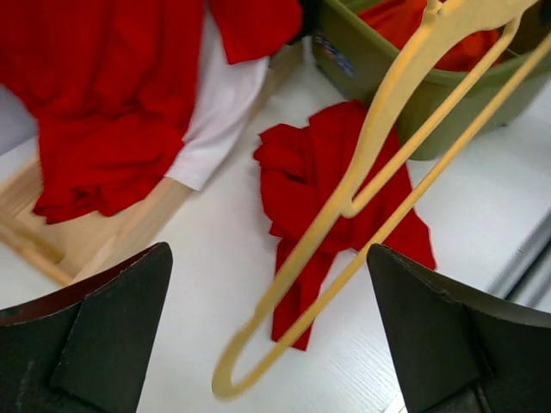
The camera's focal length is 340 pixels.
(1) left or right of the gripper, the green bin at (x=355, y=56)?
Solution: right
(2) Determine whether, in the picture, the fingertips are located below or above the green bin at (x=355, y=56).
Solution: below
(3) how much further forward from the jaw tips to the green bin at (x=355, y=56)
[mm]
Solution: approximately 394 millimetres
